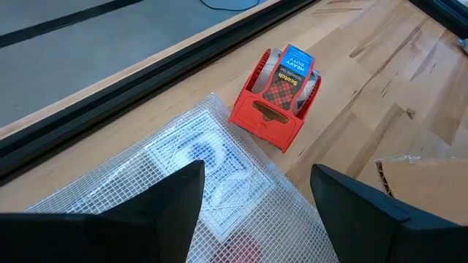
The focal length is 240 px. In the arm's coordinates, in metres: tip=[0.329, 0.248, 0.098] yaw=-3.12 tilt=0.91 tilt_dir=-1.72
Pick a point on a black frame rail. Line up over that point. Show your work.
Black frame rail: pixel (31, 145)
Going straight down, the gripper lands at: (225, 215)
Gap right in the image ≈ -0.148 m
Gap up in the image ≈ 0.041 m
Image right, in the arm's axes = (cos(yaw), sin(yaw)) = (cos(-3.12), sin(-3.12)) = (-1.000, -0.022)
Image up, in the arm's axes = (-sin(yaw), cos(yaw)) = (0.022, -1.000)
Move = gap right × image right + gap up × image up = -0.148 × (-1.000, -0.022) + 0.041 × (0.022, -1.000) = (0.149, -0.038) m
Goal = tip + move = (0.329, 0.248) + (0.149, -0.038) = (0.478, 0.210) m
Distance to move = √(0.149² + (-0.038)²) = 0.154 m
Lined up already (within 0.02 m)? 0.154 ≥ 0.02, so no
